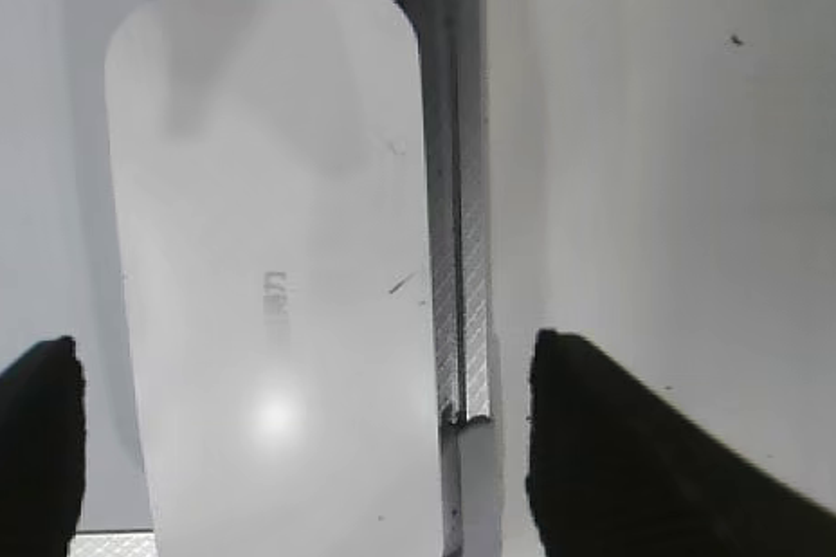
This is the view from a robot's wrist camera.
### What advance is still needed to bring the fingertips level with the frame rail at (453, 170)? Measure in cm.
8.9 centimeters.

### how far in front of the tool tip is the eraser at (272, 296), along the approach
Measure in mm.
54 millimeters.

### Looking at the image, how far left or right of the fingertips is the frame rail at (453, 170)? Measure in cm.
Right: 3.7 centimeters.

